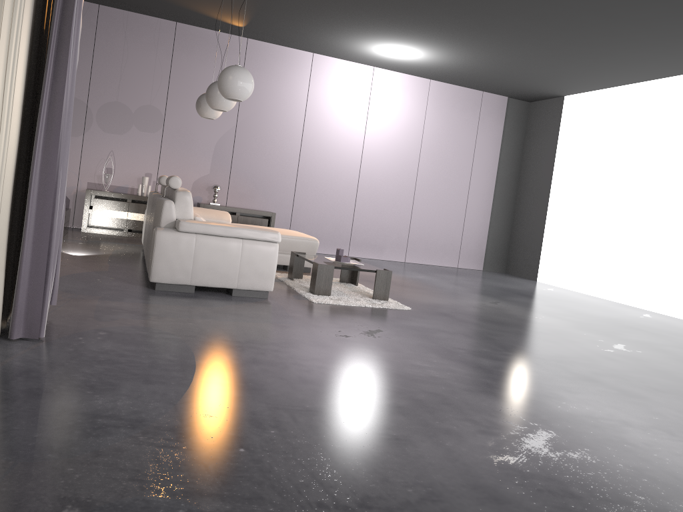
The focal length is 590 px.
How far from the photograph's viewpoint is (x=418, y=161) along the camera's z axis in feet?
31.5

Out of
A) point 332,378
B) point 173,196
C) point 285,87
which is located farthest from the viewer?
point 285,87

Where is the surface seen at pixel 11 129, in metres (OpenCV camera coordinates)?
(-1.43, -0.42, 2.55)

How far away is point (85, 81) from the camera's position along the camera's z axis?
786cm

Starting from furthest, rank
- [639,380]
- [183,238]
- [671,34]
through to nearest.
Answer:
[671,34]
[183,238]
[639,380]

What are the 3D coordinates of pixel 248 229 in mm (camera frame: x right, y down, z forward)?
(-709, 22, 4503)

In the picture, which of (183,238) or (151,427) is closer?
(151,427)

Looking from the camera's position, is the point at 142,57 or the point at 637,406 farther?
the point at 142,57

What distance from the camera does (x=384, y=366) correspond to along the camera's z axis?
10.2 feet

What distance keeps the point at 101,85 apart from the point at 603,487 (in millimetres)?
7751

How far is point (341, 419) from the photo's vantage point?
2260mm

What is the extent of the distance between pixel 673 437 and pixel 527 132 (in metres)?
8.24

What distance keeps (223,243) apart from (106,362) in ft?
6.41

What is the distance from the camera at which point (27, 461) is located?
1617mm

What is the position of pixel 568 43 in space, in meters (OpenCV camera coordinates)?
(2.61, -2.12, 6.80)

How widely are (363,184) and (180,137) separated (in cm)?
285

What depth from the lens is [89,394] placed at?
216 centimetres

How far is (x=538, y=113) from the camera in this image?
32.8 ft

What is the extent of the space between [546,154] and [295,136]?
413cm

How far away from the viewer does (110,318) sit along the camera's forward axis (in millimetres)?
3328

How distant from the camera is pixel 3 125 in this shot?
2356mm

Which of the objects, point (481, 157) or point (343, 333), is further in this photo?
point (481, 157)

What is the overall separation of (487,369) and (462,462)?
1.40 meters
